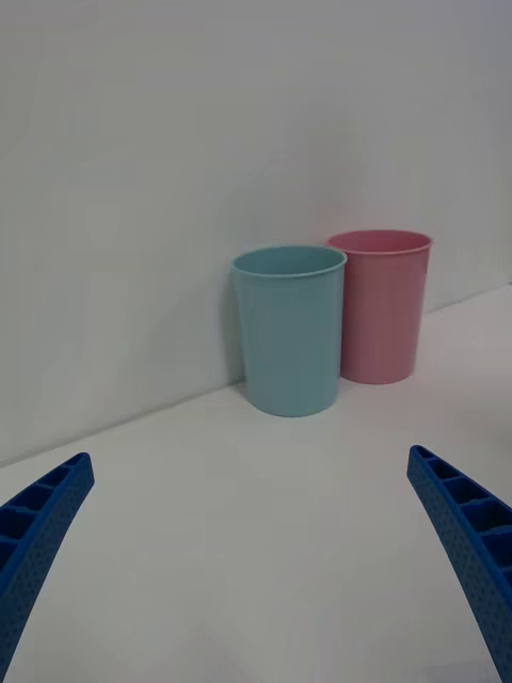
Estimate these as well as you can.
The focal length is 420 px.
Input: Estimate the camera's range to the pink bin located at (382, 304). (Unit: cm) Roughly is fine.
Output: about 62 centimeters
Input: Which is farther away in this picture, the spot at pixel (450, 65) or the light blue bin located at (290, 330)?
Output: the spot at pixel (450, 65)
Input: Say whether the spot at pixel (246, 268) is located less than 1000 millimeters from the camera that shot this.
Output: yes
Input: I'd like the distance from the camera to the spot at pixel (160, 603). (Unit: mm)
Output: about 385 millimeters
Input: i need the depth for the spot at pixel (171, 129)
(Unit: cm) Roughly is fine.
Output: about 55 centimeters
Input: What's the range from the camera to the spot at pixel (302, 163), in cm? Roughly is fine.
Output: about 65 centimeters
